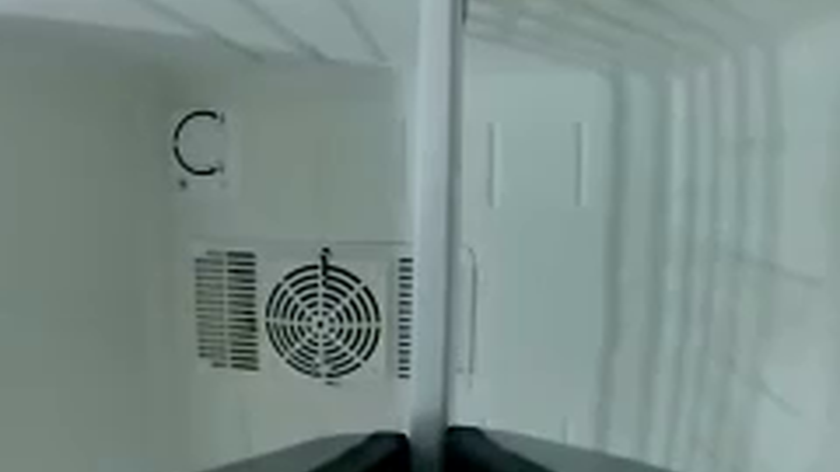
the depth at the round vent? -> 34.8 centimeters
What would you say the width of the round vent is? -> 7.9 centimeters
